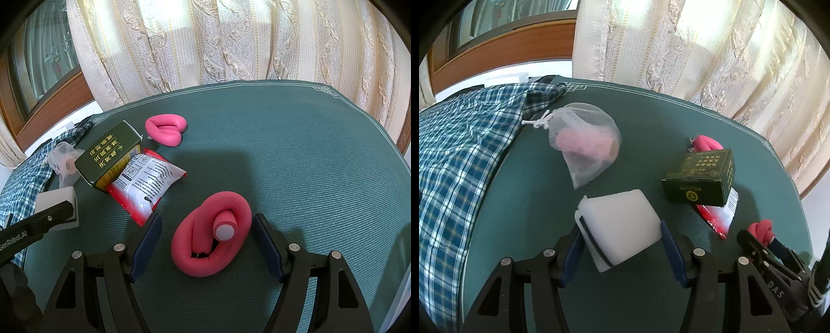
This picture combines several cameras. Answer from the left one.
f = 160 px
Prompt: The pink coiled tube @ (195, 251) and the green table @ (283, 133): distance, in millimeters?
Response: They're about 186mm apart.

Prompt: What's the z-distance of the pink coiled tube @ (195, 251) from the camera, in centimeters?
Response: Somewhere near 10.0cm.

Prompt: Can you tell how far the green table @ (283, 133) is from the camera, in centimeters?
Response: I'd estimate 19.7cm.

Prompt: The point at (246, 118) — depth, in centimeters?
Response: About 23.6cm from the camera.

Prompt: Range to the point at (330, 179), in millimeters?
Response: About 134mm.

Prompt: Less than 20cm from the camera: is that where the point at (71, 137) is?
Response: no

